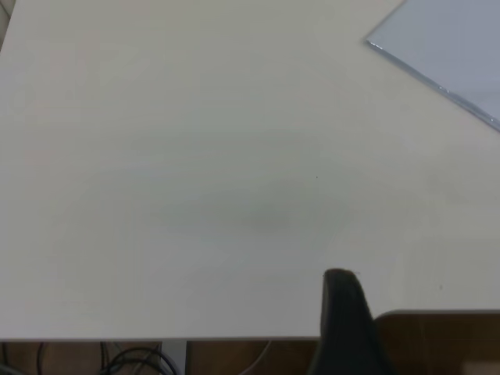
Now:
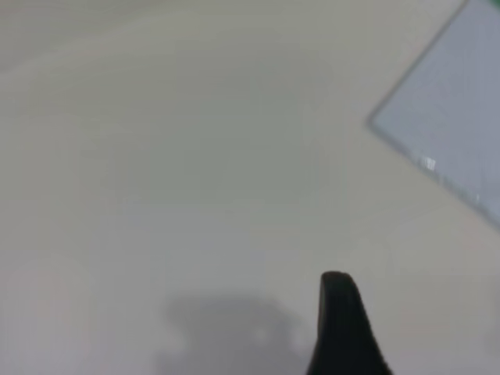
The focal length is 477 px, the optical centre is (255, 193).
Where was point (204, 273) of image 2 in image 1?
[205, 158]
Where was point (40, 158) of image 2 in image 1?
[56, 59]
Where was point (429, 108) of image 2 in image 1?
[419, 30]
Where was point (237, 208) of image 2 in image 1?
[240, 106]
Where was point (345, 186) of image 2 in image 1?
[343, 90]
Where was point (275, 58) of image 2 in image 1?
out of view
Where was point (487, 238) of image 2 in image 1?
[479, 135]
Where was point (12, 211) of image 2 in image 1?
[24, 100]
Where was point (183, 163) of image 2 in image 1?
[190, 67]
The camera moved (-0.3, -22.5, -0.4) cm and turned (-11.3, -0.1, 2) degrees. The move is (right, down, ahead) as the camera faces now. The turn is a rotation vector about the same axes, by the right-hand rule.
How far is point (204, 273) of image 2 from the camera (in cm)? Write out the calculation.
In image 1: (205, 158)
Lens distortion: small
With the camera's turn undone = (205, 158) rotated by (11.3, 0.1, -2) degrees = (201, 63)
Shift in y = 63 − 273 = -210 px
Pixels from centre = 63 − 193 = -130 px
Depth = (focal length × move down − pixels from centre × move ahead) ÷ shift = (477 × (-22.5) − (-130) × (-0.4)) ÷ (-210) = (-10732.5 − 52) ÷ (-210) = -10784.5 ÷ (-210) = 51.4 cm
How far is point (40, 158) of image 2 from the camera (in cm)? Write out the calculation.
In image 1: (56, 59)
Lens distortion: small
With the camera's turn undone = (56, 59) rotated by (11.3, 0.1, -2) degrees = (35, -42)
Shift in y = -42 − 158 = -200 px
Pixels from centre = -42 − 193 = -235 px
Depth = (focal length × move down − pixels from centre × move ahead) ÷ shift = (477 × (-22.5) − (-235) × (-0.4)) ÷ (-200) = (-10732.5 − 94) ÷ (-200) = -10826.5 ÷ (-200) = 54.1 cm
